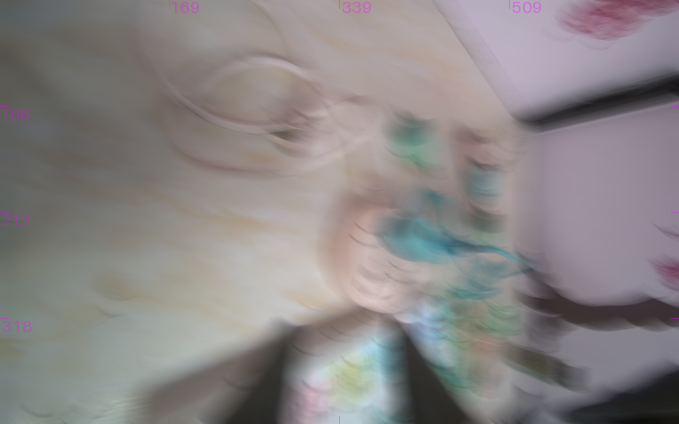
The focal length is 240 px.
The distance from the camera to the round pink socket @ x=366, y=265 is 230 millimeters.
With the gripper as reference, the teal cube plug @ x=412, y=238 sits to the right.
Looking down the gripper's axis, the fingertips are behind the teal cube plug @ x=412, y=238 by 118 millimeters.
